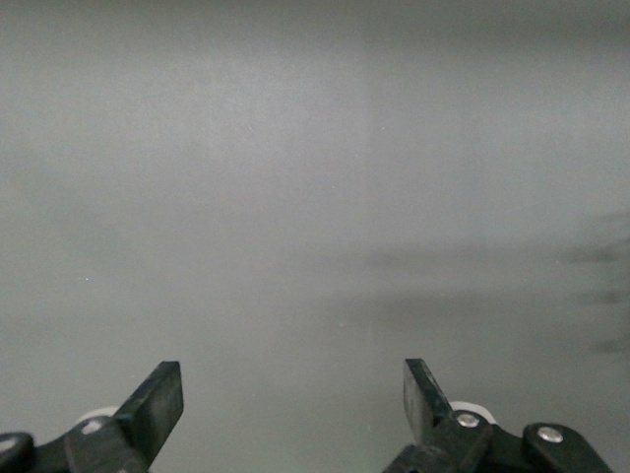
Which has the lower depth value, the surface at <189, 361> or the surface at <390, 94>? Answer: the surface at <390, 94>
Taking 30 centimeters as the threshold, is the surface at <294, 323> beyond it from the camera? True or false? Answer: true
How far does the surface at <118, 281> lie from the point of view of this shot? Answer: 57.2 centimeters
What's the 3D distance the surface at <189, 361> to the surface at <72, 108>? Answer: 40.3 centimeters
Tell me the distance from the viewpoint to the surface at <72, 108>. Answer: 52.5 centimeters
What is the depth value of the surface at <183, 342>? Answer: 58.9 centimeters
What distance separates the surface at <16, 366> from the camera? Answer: 60.1 centimeters
